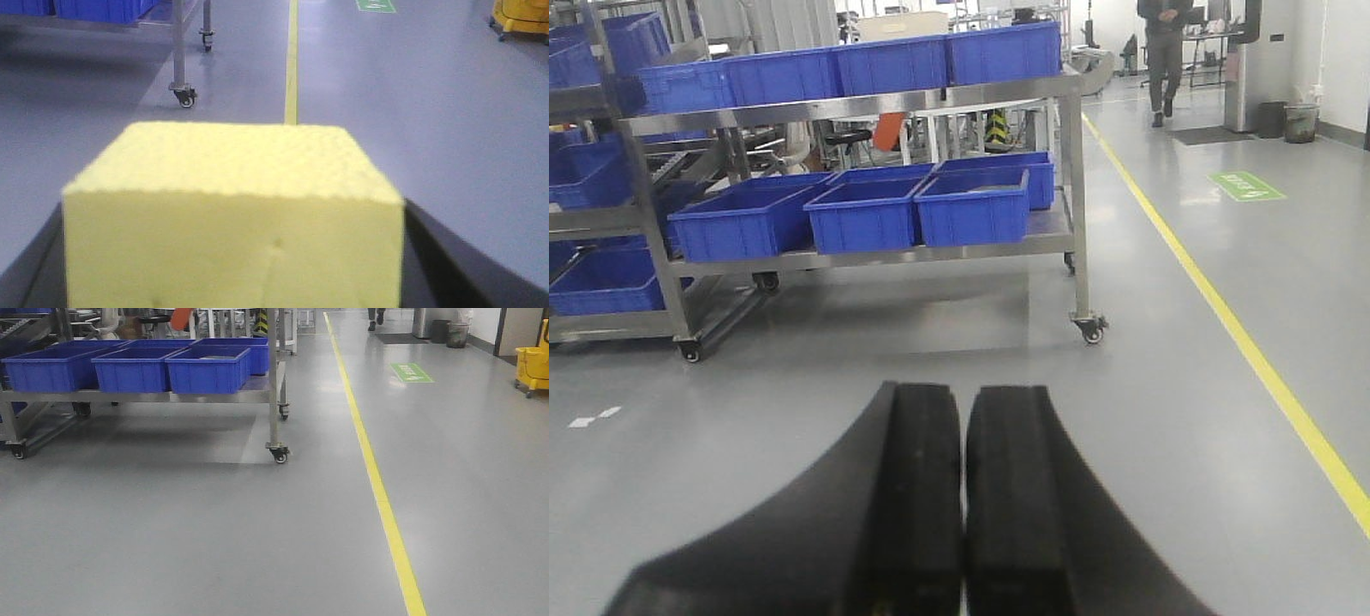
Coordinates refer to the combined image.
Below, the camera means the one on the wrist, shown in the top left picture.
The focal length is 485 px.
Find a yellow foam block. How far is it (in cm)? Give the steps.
Pixel: (233, 245)
Edge pixels: (64, 237), (402, 237)
Apparent size = 402 - 64 = 338 px
True size: about 5.1 cm
Depth = focal length * true size / apparent size = 485 * 5.1 / 338 = 7.3 cm
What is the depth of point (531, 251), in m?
1.438
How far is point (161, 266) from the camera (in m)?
0.073
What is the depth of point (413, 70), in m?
2.576
